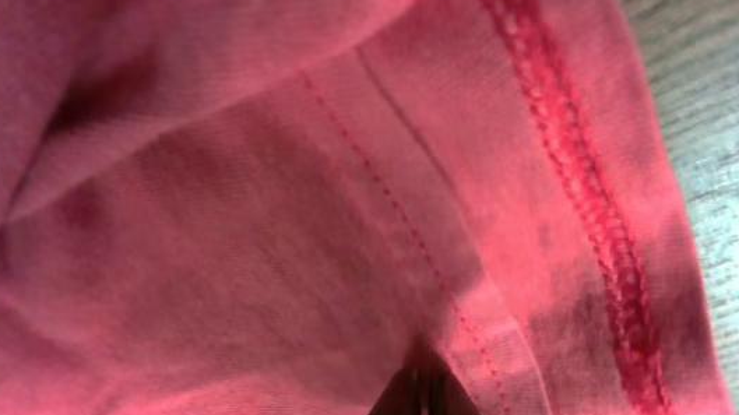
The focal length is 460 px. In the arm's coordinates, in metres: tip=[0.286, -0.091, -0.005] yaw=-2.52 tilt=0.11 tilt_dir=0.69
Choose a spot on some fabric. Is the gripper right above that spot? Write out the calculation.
Fabric: at (320, 171)
Going straight down, the gripper lands at: (423, 389)
Error right in the image ≈ -0.019 m
Error up in the image ≈ 0.048 m
Image right, in the arm's axes = (cos(yaw), sin(yaw)) = (cos(-2.52), sin(-2.52)) = (-0.813, -0.582)
Image up, in the arm's axes = (-sin(yaw), cos(yaw)) = (0.582, -0.813)
Move = error right · image right + error up · image up = -0.019 · (-0.813, -0.582) + 0.048 · (0.582, -0.813) = (0.043, -0.028) m
Goal = tip + move = (0.286, -0.091) + (0.043, -0.028) = (0.329, -0.119) m
Distance to move = √(0.043² + (-0.028)²) = 0.051 m
Lined up (within 0.02 m)? 0.051 ≥ 0.02, so no
